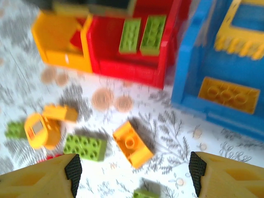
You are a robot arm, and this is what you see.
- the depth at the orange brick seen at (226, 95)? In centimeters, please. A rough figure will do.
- About 20 cm
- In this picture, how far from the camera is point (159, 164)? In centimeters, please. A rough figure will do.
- About 22 cm
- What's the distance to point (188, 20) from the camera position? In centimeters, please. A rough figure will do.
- About 27 cm
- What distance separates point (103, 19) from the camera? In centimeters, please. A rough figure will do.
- About 24 cm
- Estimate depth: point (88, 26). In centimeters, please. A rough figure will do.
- About 23 cm
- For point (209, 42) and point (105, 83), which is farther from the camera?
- Point (105, 83)
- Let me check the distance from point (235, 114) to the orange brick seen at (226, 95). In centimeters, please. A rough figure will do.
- About 4 cm
